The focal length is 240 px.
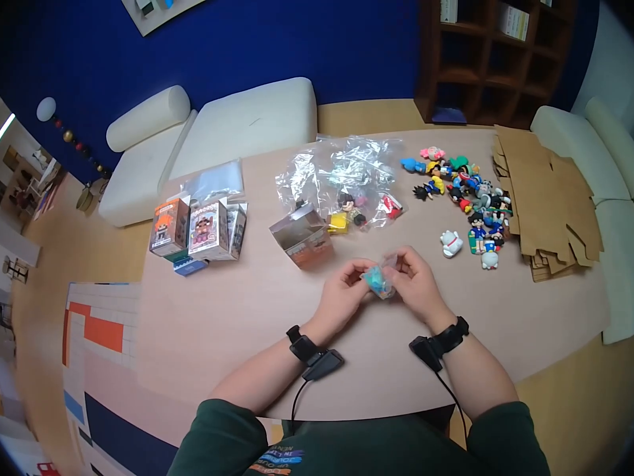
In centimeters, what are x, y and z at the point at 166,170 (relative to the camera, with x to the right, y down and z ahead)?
(-109.9, -50.0, 149.5)

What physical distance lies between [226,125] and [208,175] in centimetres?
98.8

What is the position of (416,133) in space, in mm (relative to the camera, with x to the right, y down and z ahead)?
(286, -298, 612)

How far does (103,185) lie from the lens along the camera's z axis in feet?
8.01

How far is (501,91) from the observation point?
124.3 centimetres

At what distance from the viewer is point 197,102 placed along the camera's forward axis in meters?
1.79

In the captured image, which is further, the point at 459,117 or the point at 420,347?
the point at 459,117

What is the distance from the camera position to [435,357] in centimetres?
33.5

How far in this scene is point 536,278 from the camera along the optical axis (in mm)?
357

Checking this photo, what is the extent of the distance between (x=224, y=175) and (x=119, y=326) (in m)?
1.73

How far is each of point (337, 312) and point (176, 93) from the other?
6.754 feet

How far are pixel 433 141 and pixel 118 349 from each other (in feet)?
7.64

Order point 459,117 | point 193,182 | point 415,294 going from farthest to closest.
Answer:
point 459,117, point 193,182, point 415,294

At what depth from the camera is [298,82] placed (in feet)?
4.91

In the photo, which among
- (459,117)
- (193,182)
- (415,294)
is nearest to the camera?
(415,294)

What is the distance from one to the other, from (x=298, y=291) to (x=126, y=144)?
7.593 feet

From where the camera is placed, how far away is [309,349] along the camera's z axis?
0.37 metres

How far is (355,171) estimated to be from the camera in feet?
1.63

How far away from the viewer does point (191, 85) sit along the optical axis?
168.5 centimetres

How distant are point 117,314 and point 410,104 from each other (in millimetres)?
2957

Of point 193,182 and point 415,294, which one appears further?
point 193,182

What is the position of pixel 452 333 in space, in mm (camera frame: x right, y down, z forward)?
(215, 151, 322)
